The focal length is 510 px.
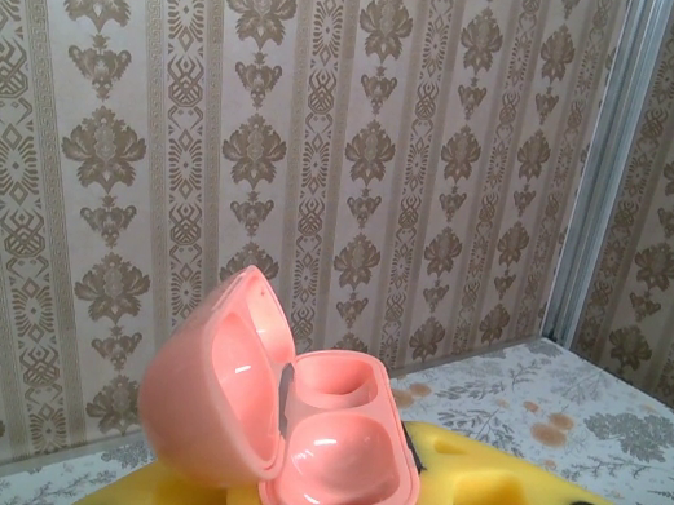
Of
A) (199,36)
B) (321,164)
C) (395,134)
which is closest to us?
(199,36)

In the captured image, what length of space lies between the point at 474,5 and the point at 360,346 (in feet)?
1.449

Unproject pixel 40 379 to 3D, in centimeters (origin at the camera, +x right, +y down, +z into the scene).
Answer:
(-28.9, 12.4, 48.0)

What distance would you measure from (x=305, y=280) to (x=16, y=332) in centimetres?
30.0

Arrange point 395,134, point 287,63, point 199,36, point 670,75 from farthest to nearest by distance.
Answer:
point 670,75
point 395,134
point 287,63
point 199,36

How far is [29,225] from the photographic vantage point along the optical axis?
0.433m

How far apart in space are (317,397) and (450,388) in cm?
61.0

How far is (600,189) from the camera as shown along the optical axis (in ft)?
2.592

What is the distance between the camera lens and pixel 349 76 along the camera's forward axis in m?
0.539

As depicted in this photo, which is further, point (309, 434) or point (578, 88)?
point (578, 88)

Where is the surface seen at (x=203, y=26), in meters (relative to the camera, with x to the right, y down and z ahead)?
(-0.119, -0.202, 0.451)

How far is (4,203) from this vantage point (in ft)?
1.371

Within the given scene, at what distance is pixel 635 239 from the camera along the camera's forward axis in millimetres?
769

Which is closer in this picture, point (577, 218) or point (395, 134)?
point (395, 134)

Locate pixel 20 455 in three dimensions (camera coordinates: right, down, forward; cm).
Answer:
(-31.9, 20.5, 49.1)

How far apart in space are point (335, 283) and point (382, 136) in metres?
0.185

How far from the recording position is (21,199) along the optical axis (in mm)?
423

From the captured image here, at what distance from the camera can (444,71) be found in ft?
1.962

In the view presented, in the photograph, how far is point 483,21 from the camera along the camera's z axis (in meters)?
0.601

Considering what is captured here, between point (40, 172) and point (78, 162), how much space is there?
3.1 cm

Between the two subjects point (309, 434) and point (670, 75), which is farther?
point (670, 75)

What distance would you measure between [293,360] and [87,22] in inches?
16.38

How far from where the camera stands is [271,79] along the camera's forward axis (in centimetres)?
49.8
